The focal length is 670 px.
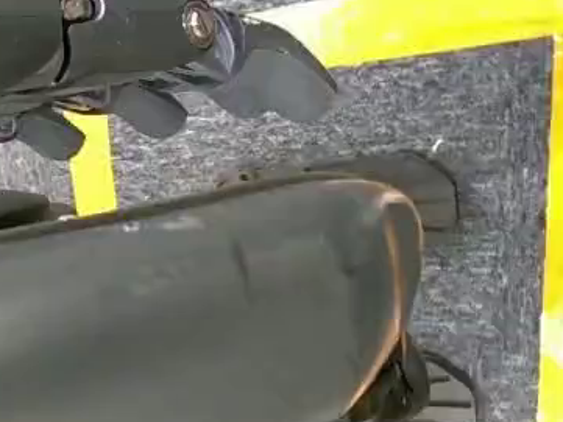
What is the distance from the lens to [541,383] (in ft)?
2.08

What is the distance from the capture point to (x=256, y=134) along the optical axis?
68.7cm

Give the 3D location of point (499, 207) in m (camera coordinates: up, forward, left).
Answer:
(0.001, 0.620, -0.183)

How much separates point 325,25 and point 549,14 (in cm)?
18.2

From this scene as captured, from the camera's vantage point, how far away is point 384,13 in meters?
0.63

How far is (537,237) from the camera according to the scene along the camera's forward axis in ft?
2.01

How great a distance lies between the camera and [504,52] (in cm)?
60.0

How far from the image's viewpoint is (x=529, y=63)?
0.59 meters

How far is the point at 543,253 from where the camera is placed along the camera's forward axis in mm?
614

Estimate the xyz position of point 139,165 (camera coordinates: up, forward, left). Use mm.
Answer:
(51, 739, 160)

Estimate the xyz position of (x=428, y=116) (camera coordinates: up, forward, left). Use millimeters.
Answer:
(82, 628, -124)

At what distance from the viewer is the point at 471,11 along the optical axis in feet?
1.98

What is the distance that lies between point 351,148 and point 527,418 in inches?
11.66

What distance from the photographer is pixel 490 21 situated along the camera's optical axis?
600mm

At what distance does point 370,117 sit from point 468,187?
0.11 meters
